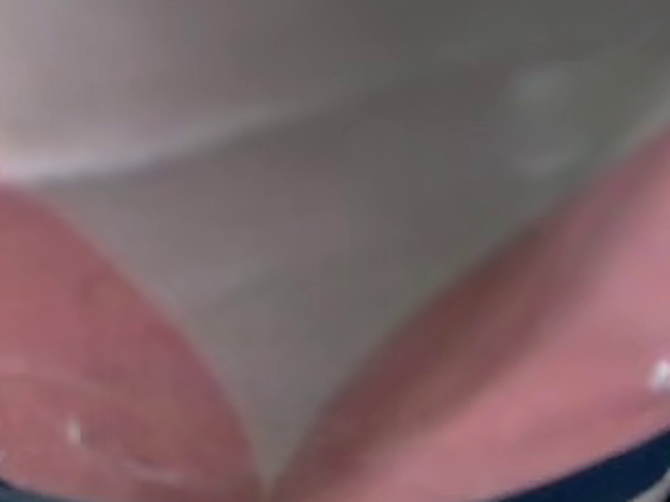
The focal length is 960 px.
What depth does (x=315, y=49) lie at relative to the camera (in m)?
0.046

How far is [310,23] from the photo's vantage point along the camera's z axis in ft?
0.148

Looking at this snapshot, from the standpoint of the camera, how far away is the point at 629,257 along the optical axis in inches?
2.31

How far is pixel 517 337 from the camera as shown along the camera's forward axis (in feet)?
0.184

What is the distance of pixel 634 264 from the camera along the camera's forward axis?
5.9 centimetres

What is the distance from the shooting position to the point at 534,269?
5.5 centimetres

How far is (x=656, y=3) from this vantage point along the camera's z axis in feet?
0.172

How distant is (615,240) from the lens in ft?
0.189

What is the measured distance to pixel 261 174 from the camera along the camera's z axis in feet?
0.156
